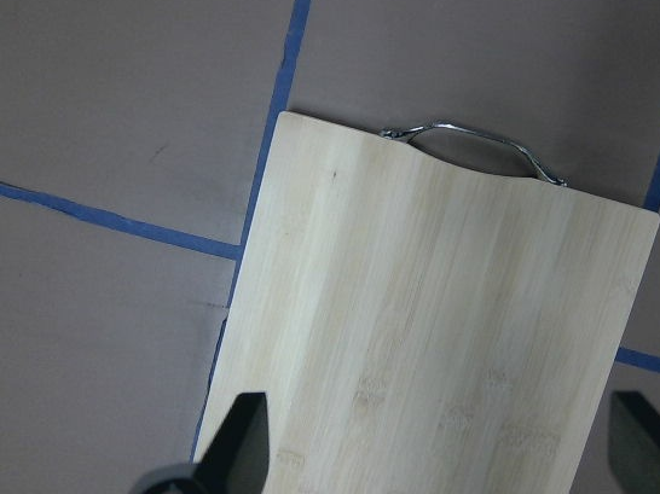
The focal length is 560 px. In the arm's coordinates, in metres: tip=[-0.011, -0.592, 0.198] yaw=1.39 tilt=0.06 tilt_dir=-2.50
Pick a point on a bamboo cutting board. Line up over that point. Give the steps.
Bamboo cutting board: pixel (430, 309)
Going straight down, the gripper lands at: (427, 278)
Offset right in the image ≈ 0.002 m
Offset up in the image ≈ -0.020 m
Image right, in the arm's axes = (cos(yaw), sin(yaw)) = (cos(1.39), sin(1.39)) = (0.180, 0.984)
Image up, in the arm's axes = (-sin(yaw), cos(yaw)) = (-0.984, 0.180)
Move = offset right × image right + offset up × image up = 0.002 × (0.180, 0.984) + (-0.020) × (-0.984, 0.180) = (0.020, -0.002) m
New position = tip + move = (-0.011, -0.592) + (0.020, -0.002) = (0.009, -0.594) m
Distance to move = √(0.020² + (-0.002)²) = 0.02010 m
Lined up before the move (within 0.02 m)? 0.02010 ≥ 0.02, so no
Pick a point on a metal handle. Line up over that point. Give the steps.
Metal handle: pixel (544, 174)
Going straight down, the gripper lands at: (427, 278)
Offset right in the image ≈ 0.073 m
Offset up in the image ≈ 0.061 m
Image right, in the arm's axes = (cos(yaw), sin(yaw)) = (cos(1.39), sin(1.39)) = (0.180, 0.984)
Image up, in the arm's axes = (-sin(yaw), cos(yaw)) = (-0.984, 0.180)
Move = offset right × image right + offset up × image up = 0.073 × (0.180, 0.984) + 0.061 × (-0.984, 0.180) = (-0.047, 0.083) m
New position = tip + move = (-0.011, -0.592) + (-0.047, 0.083) = (-0.058, -0.509) m
Distance to move = √((-0.047)² + 0.083²) = 0.095 m
Lined up before the move (within 0.02 m)? 0.095 ≥ 0.02, so no
